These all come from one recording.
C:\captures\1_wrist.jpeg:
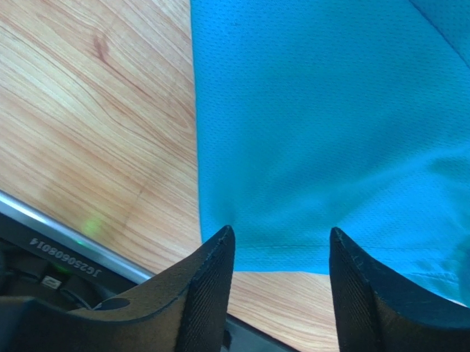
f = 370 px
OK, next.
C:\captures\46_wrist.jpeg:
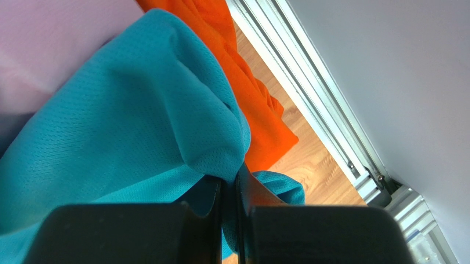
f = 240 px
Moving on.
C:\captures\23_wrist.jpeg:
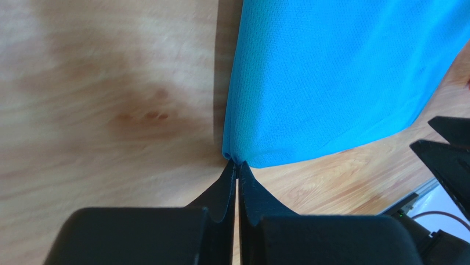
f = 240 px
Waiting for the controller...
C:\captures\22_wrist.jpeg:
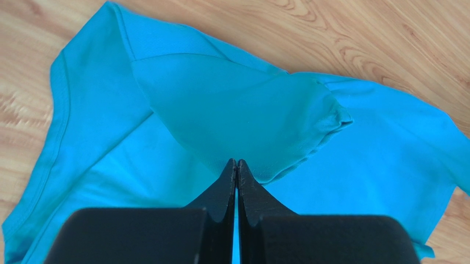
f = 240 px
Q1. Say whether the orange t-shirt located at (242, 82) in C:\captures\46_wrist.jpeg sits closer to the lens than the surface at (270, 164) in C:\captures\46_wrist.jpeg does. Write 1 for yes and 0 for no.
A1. 1

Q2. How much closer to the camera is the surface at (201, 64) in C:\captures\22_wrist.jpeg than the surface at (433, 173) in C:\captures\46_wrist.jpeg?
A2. 67 millimetres

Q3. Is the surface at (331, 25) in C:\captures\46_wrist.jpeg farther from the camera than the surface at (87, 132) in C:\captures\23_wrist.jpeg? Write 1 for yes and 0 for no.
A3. 1

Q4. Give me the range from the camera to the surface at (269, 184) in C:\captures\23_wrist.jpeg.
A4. About 188 millimetres

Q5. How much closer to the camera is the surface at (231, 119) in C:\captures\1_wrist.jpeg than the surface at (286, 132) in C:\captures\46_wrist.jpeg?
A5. 91 millimetres

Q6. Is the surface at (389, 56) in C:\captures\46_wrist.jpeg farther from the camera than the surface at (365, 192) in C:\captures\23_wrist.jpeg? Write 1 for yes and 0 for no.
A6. 0

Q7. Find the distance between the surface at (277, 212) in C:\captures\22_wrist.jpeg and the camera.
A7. About 84 millimetres

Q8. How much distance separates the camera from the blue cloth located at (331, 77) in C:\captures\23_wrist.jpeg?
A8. About 160 millimetres

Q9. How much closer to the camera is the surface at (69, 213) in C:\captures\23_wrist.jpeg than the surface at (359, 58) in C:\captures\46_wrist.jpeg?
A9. 122 millimetres

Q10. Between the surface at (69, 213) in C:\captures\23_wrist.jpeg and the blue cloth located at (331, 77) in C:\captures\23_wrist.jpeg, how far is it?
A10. About 167 millimetres

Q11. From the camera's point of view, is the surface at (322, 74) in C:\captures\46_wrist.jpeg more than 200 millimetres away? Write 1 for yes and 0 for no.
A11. 1

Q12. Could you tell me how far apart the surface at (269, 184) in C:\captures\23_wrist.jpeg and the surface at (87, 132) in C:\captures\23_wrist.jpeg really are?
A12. About 133 millimetres

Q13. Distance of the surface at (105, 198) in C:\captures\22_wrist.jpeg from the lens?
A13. About 232 millimetres

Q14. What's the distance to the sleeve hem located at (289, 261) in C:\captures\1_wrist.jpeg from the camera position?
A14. About 165 millimetres

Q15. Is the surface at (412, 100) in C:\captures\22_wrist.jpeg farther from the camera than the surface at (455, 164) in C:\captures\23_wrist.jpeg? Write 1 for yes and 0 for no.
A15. 1

